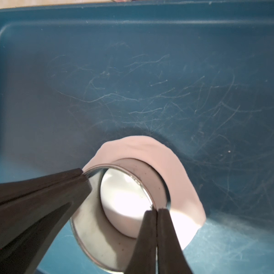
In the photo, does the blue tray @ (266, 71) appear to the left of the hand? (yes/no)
No
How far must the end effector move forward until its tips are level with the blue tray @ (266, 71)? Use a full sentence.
Moving straight along its axis, the tool tip reaches the level of the blue tray @ (266, 71) after 42 mm.
